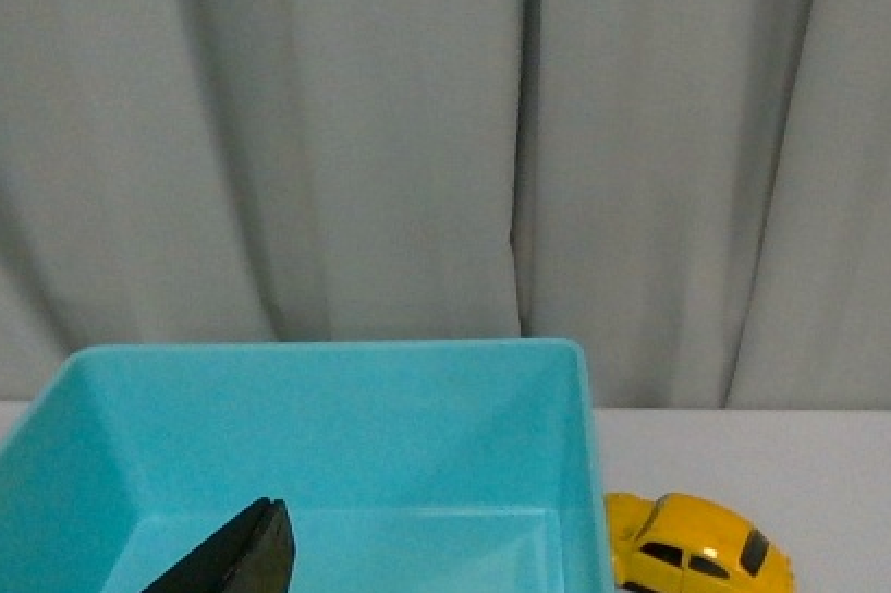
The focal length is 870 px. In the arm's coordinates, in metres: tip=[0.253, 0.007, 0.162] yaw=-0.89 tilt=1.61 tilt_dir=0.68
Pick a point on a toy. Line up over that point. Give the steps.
Toy: at (702, 559)
Where the gripper would land: below the image
Offset right in the image ≈ 0.065 m
Offset up in the image ≈ 0.214 m
Image right, in the arm's axes = (cos(yaw), sin(yaw)) = (cos(-0.89), sin(-0.89)) = (0.629, -0.777)
Image up, in the arm's axes = (-sin(yaw), cos(yaw)) = (0.777, 0.629)
Move = offset right · image right + offset up · image up = 0.065 · (0.629, -0.777) + 0.214 · (0.777, 0.629) = (0.207, 0.084) m
Target = tip + move = (0.253, 0.007) + (0.207, 0.084) = (0.460, 0.091) m
Distance to move = √(0.207² + 0.084²) = 0.223 m
Lined up before moving (within 0.02 m)? 0.223 ≥ 0.02, so no
